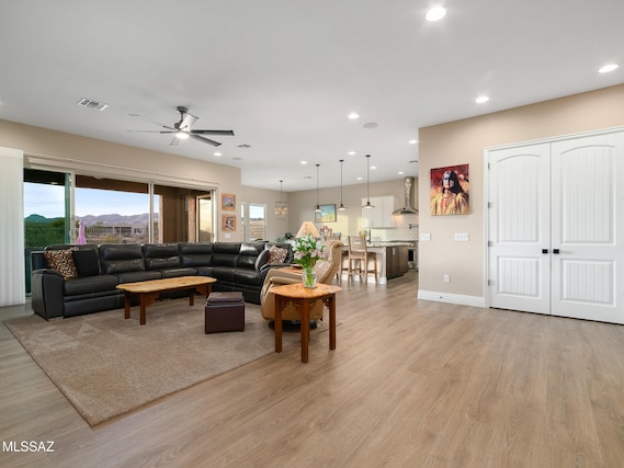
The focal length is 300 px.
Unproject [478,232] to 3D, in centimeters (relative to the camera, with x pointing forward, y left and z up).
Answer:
(480, -264, 2)

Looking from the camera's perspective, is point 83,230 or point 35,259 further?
point 83,230

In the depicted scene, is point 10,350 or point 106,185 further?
point 106,185

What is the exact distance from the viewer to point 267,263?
5.47 metres

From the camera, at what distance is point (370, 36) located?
9.34ft

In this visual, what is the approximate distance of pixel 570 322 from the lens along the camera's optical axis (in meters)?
3.97

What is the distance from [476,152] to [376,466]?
472cm

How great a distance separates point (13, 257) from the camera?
491 cm

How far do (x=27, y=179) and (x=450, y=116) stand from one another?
7.51 meters

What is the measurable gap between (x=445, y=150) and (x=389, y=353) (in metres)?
3.67

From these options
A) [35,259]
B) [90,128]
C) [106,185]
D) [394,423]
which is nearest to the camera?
[394,423]

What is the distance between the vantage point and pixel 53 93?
13.0 ft

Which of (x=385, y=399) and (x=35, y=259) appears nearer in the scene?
(x=385, y=399)

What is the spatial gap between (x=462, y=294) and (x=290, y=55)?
170 inches

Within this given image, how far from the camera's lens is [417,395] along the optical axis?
2196mm

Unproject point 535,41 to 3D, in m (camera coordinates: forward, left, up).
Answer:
(2.93, -2.16, 1.87)

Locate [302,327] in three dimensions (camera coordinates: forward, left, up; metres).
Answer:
(2.74, 0.09, -0.85)

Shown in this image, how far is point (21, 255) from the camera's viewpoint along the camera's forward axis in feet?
16.4

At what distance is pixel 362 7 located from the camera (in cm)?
247

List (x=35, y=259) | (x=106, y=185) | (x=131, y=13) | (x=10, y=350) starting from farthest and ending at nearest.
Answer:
(x=106, y=185) → (x=35, y=259) → (x=10, y=350) → (x=131, y=13)

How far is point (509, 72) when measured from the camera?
3.52 metres

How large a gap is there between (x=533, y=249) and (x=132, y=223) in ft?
25.2

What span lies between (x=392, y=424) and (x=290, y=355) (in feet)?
4.10
